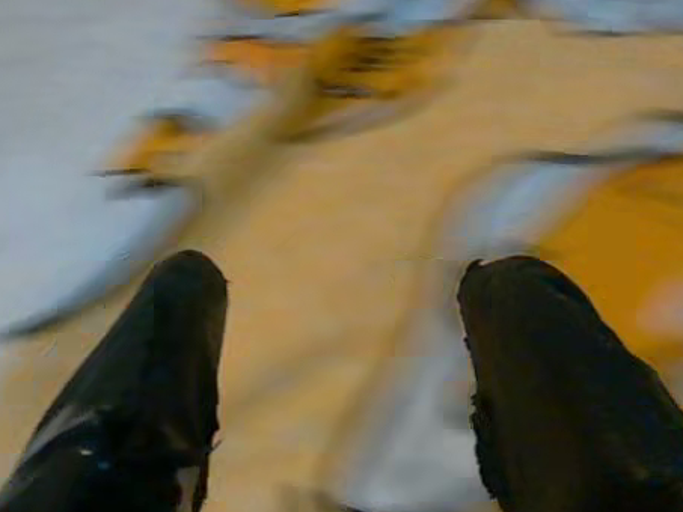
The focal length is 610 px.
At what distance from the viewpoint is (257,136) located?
1.148 feet

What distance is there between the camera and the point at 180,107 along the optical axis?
1.364 ft

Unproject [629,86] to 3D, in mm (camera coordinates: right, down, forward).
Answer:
(145, -86, 319)

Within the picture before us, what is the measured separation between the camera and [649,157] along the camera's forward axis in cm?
27.8

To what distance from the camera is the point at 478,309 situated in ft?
0.318

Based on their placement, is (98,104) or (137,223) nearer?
(137,223)

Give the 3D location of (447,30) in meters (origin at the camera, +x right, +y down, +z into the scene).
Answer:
(0.066, -0.142, 0.388)

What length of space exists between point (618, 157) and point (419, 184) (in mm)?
88

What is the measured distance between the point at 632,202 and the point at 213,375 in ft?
0.731

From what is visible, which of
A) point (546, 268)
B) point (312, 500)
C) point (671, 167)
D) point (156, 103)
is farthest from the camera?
point (156, 103)

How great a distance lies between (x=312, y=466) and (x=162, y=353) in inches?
6.32

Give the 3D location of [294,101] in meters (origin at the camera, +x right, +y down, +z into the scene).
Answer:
(-0.029, -0.093, 0.368)

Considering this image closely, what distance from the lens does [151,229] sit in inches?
12.80

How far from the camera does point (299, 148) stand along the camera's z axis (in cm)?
33.4

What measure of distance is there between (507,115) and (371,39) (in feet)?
0.393

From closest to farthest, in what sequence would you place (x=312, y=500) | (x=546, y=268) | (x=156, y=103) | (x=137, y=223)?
(x=546, y=268) → (x=312, y=500) → (x=137, y=223) → (x=156, y=103)

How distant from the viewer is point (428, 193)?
0.954 feet

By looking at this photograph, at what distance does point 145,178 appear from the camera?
36.4cm

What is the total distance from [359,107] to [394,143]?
4.2 centimetres

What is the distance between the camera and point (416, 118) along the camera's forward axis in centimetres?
33.5

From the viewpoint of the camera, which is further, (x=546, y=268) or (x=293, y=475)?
(x=293, y=475)

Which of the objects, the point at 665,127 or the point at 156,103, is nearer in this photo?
the point at 665,127

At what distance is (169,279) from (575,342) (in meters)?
0.055
